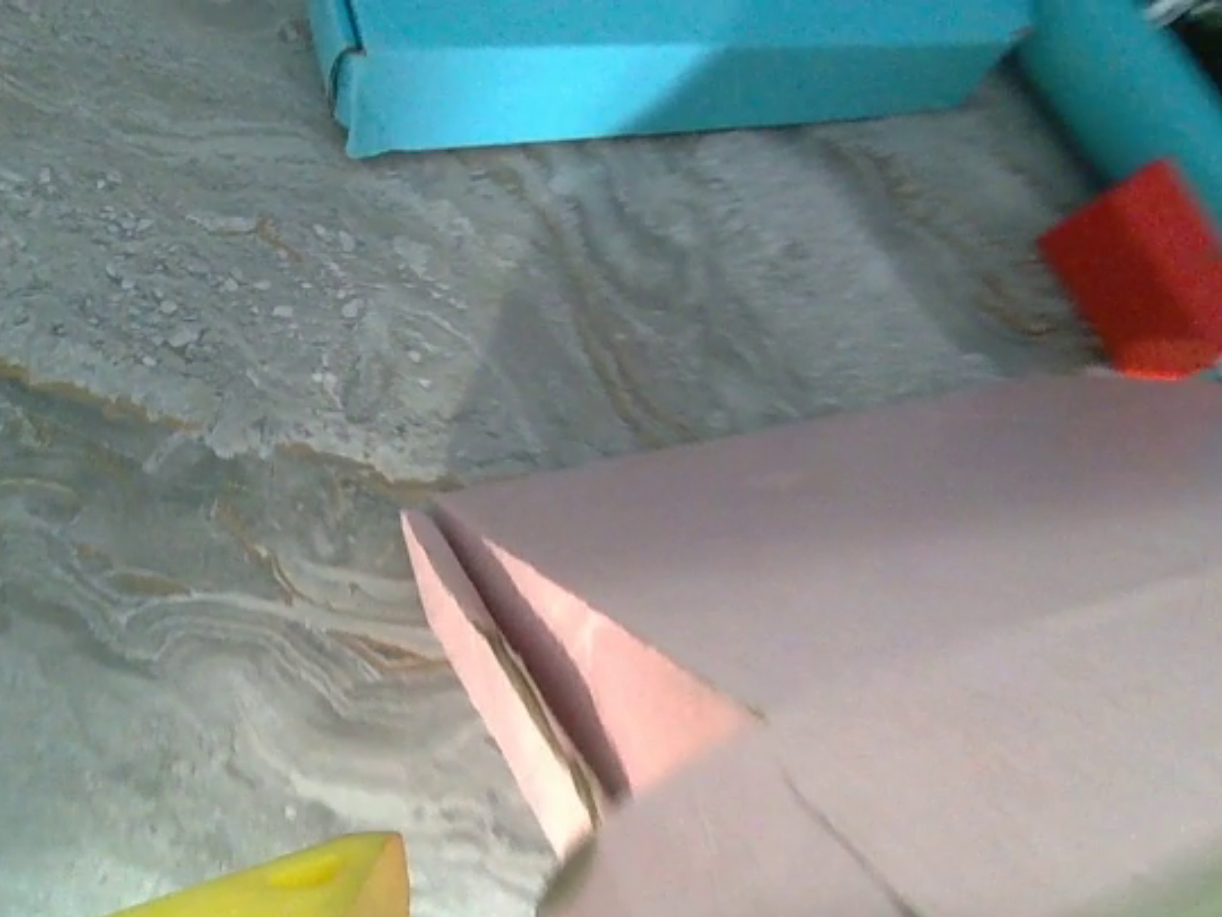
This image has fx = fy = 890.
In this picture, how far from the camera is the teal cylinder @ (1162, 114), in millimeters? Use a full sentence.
From where the picture was taken, the teal cylinder @ (1162, 114) is about 266 millimeters away.
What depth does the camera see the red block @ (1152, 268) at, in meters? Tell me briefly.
The red block @ (1152, 268) is at a depth of 0.258 meters.
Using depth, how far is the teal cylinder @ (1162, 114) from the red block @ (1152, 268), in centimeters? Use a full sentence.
A straight line from the teal cylinder @ (1162, 114) to the red block @ (1152, 268) would be 5.1 centimeters long.
